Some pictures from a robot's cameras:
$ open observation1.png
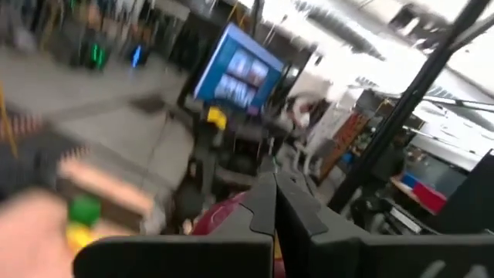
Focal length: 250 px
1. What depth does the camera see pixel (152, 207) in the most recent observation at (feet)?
roughly 2.6 ft
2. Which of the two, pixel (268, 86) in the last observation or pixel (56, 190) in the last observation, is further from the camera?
pixel (268, 86) in the last observation
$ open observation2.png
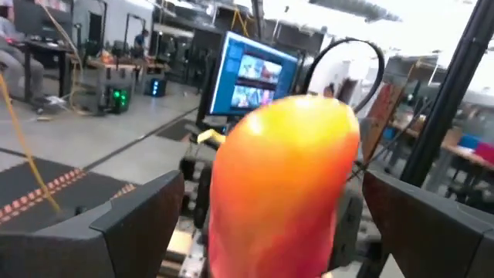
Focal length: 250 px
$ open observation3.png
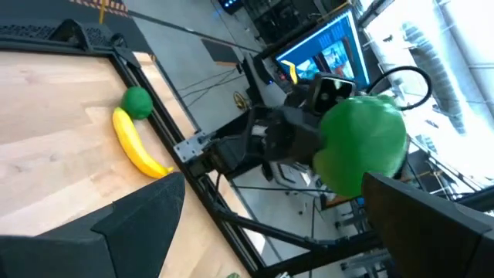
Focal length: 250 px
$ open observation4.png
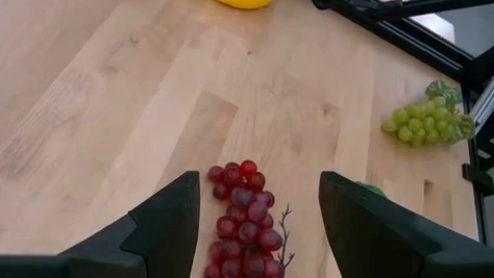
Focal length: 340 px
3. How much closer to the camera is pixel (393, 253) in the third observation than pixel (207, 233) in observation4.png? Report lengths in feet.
0.8 ft
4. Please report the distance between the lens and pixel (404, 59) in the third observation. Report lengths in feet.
roughly 12.8 ft
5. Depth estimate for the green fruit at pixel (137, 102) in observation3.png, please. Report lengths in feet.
roughly 1.9 ft
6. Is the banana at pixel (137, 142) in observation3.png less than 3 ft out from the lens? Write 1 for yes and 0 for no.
1
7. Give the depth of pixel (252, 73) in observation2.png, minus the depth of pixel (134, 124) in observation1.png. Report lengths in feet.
-6.2 ft
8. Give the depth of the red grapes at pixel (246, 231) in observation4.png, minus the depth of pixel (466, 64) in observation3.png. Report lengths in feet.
-9.8 ft
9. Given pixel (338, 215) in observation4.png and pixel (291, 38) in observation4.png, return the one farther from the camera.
pixel (291, 38) in observation4.png
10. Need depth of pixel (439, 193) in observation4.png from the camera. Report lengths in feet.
roughly 1.6 ft
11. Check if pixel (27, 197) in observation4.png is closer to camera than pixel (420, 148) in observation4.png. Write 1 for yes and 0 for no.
1
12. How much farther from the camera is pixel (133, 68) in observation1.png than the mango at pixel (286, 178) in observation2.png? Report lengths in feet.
16.7 ft
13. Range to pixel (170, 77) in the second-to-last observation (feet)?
roughly 8.1 ft
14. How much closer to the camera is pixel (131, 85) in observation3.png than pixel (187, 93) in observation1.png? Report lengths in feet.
2.4 ft
